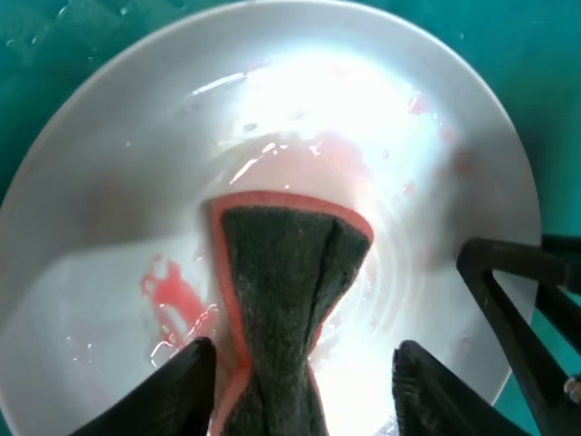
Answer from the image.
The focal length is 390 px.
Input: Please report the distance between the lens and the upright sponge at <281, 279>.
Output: 12.5 cm.
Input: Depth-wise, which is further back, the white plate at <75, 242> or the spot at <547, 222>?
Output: The spot at <547, 222>.
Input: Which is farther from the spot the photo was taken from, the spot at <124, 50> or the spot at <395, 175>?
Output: The spot at <395, 175>.
